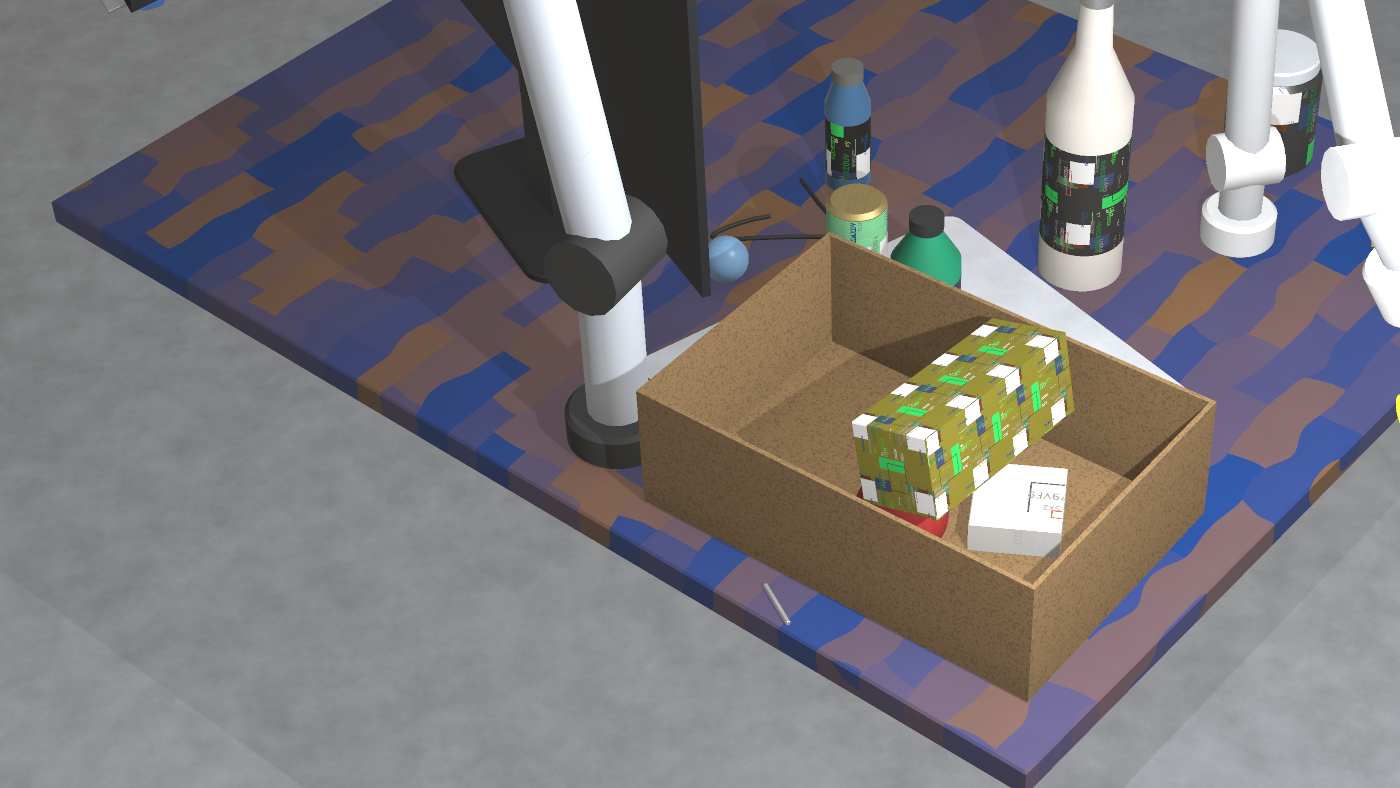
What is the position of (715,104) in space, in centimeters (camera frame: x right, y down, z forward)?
(1.6, -29.0, 261.9)

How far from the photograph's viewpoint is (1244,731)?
317.7 centimetres

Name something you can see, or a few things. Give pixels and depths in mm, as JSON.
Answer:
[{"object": "bottle", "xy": [847, 126], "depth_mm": 2447}, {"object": "box", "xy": [963, 418], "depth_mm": 2000}]

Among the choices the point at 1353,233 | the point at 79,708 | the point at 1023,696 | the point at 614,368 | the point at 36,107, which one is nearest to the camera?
the point at 1023,696

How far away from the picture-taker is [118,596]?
11.279 ft

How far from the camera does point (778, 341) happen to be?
2244 mm

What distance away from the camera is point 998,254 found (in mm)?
2410

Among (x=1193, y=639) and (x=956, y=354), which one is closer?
(x=956, y=354)

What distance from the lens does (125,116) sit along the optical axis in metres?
4.291

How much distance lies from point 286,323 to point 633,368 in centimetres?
38.8

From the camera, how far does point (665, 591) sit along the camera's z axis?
11.161 feet

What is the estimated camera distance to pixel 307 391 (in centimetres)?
373.9

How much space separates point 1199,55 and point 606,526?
240.7 centimetres

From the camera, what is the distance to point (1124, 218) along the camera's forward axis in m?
2.345

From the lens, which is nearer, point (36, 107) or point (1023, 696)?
point (1023, 696)

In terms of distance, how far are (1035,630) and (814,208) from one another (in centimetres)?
65.7

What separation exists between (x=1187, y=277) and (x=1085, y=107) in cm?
22.3

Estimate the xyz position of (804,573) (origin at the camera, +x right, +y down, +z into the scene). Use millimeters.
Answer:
(83, 143, 2087)
